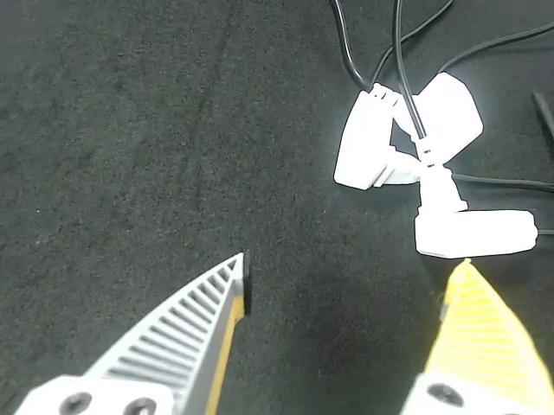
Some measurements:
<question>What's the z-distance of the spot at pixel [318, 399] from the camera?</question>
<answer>17.6 cm.</answer>
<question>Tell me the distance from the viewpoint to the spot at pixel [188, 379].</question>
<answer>8.1 cm.</answer>
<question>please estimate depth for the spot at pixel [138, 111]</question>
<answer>23.1 cm.</answer>
